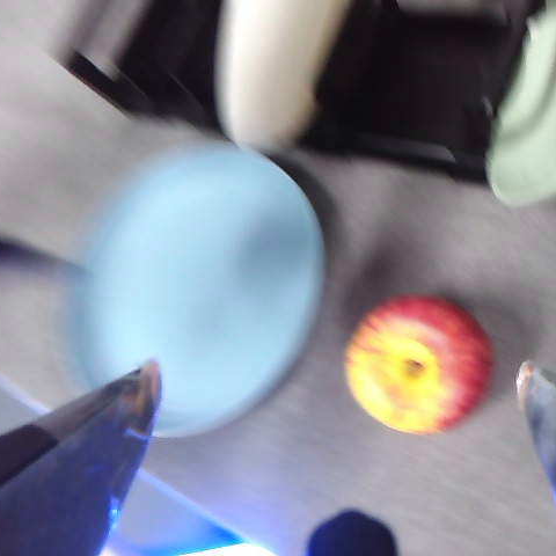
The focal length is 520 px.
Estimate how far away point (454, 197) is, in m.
0.327
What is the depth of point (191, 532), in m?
0.091
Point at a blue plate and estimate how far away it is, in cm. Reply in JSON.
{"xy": [202, 283], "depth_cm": 36.9}
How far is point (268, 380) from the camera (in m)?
0.333
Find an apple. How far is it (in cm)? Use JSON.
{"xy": [418, 356], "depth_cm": 24.5}
